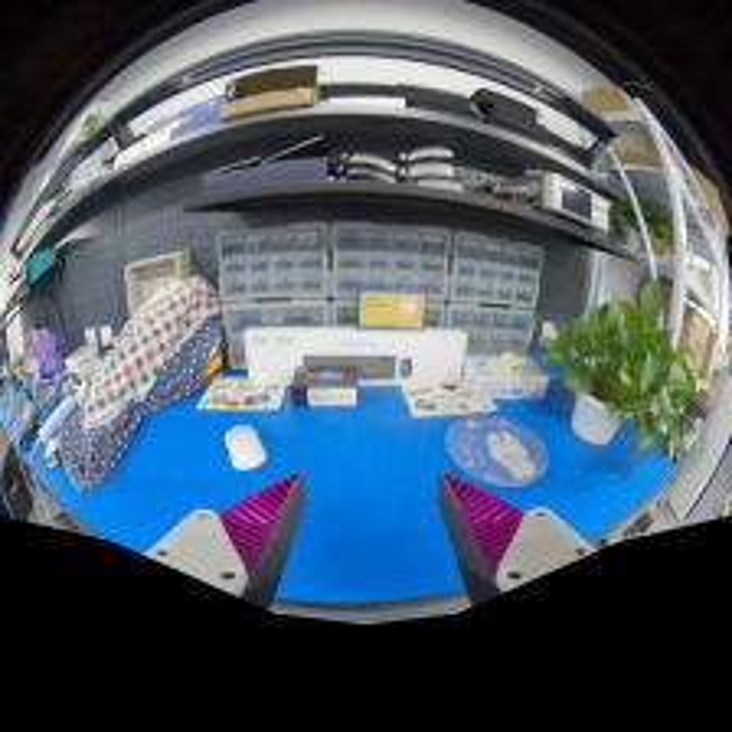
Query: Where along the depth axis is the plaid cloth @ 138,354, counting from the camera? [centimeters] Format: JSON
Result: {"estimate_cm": 49.8}
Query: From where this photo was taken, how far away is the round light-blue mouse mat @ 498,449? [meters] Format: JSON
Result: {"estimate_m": 0.480}
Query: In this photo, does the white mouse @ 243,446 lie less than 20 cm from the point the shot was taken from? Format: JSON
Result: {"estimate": false}
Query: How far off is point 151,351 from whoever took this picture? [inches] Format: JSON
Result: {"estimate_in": 20.6}
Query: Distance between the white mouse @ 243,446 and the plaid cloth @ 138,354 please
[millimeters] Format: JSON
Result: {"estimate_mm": 357}
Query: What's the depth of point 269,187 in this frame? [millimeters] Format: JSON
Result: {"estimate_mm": 433}
